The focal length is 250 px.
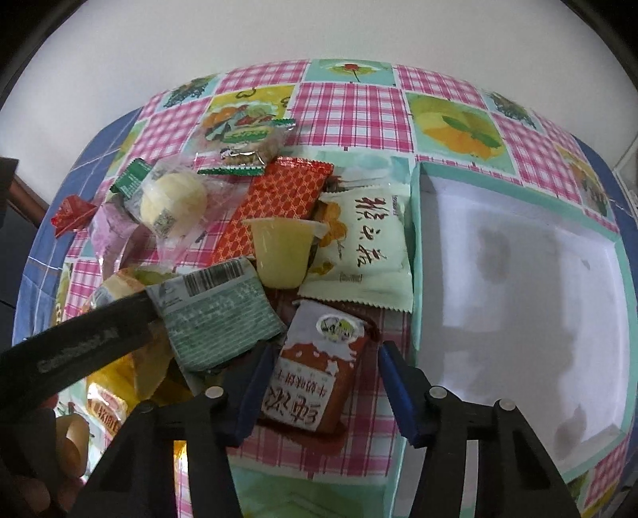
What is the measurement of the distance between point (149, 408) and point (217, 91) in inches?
14.66

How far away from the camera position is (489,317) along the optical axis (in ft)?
0.449

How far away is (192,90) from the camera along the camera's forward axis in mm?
251

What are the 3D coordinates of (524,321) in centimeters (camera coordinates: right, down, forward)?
(14.6, 3.0, 13.2)

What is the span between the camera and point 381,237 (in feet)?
0.471

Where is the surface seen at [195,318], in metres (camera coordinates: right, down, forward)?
(-0.064, 0.019, 0.109)

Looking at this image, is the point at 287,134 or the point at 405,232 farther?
the point at 287,134

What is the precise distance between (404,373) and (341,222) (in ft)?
0.314

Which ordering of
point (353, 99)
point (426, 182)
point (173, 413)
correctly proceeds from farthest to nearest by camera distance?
point (353, 99)
point (426, 182)
point (173, 413)

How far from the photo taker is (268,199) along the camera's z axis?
169mm

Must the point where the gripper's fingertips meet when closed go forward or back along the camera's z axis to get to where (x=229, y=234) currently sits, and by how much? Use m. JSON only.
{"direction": "forward", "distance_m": 0.034}

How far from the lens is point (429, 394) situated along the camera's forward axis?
2.90 inches

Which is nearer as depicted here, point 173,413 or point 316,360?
point 173,413

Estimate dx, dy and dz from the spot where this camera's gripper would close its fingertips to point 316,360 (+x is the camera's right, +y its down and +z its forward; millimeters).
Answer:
(-4, 3, -12)

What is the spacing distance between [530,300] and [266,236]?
192 mm

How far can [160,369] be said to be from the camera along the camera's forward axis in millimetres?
114

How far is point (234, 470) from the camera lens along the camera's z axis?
0.116 m

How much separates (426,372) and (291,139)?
0.221 m

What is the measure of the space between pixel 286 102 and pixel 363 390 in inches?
11.36

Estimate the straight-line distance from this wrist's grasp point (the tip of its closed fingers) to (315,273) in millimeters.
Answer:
43

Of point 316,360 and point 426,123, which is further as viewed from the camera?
point 426,123

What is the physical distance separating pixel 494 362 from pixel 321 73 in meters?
0.362

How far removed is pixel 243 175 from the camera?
0.171m

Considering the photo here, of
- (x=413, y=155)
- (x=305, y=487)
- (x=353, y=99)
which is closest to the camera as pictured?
(x=305, y=487)

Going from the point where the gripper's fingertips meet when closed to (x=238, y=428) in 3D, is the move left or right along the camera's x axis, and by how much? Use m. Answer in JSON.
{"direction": "left", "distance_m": 0.028}

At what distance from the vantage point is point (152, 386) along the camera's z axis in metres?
0.109

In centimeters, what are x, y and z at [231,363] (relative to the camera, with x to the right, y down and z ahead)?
(-4.7, 4.3, 11.5)
